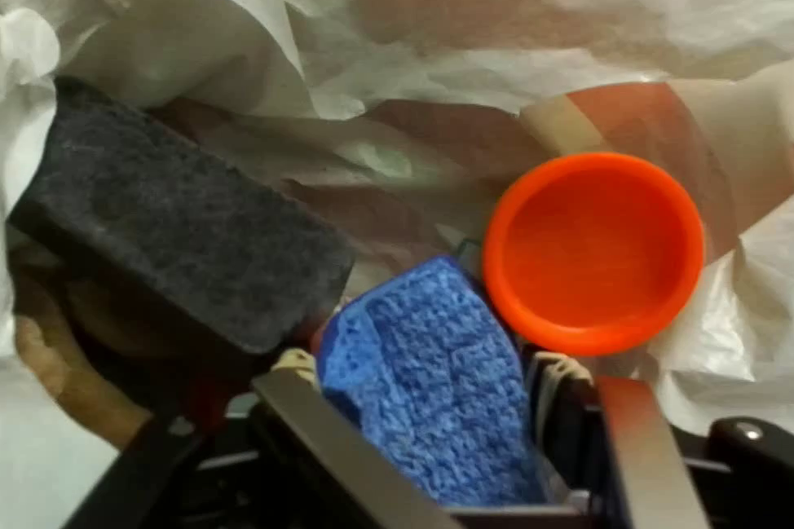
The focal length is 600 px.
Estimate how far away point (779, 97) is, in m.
0.18
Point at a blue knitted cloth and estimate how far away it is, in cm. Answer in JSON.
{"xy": [438, 370], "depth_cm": 14.8}
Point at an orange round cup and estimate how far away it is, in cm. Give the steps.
Pixel: (595, 250)
Opposite edges: (593, 153), (593, 356)
Size in the image = 356 - 153 = 203 px
Actual size ≈ 5.1 cm
Distance from the camera = focal length * actual size / size in the image = 600 * 5.1 / 203 = 15.1 cm
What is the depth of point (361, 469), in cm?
8.9
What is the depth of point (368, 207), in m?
0.22
